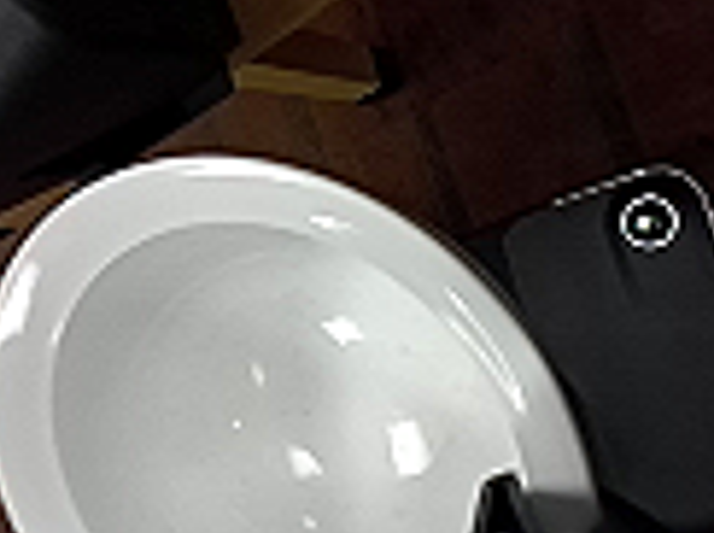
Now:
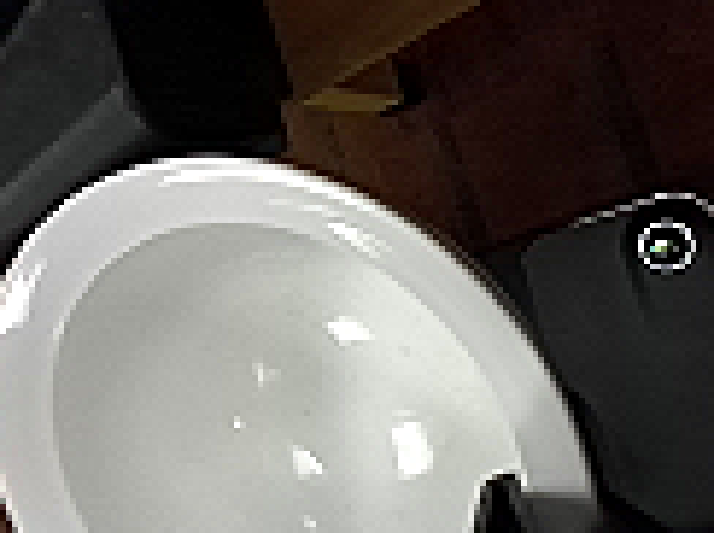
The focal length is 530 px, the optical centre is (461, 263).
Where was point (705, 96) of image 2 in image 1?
[686, 75]
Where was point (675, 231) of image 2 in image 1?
[658, 207]
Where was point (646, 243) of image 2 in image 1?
[629, 220]
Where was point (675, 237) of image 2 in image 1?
[658, 213]
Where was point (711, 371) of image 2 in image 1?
[697, 350]
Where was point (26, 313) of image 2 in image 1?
moved
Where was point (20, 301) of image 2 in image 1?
moved
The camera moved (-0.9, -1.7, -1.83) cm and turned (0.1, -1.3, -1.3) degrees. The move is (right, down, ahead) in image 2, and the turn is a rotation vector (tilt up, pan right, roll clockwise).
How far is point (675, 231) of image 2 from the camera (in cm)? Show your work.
In image 1: (658, 207)
Lens distortion: small
Corrected for the turn = (658, 207) rotated by (-0.1, 1.3, 1.3) degrees = (673, 212)
Shift in y = 212 − 231 = -19 px
Pixels from centre = 212 − 263 = -51 px
Depth = (focal length × move down − pixels from centre × move ahead) ÷ shift = (530 × (-1.7) − (-51) × (-1.83)) ÷ (-19) = (-901 − 93.33) ÷ (-19) = -994.33 ÷ (-19) = 52.3 cm
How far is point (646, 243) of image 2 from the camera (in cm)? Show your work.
In image 1: (629, 220)
Lens distortion: small
Corrected for the turn = (629, 220) rotated by (-0.1, 1.3, 1.3) degrees = (643, 225)
Shift in y = 225 − 243 = -18 px
Pixels from centre = 225 − 263 = -38 px
Depth = (focal length × move down − pixels from centre × move ahead) ÷ shift = (530 × (-1.7) − (-38) × (-1.83)) ÷ (-18) = (-901 − 69.54) ÷ (-18) = -970.54 ÷ (-18) = 53.9 cm
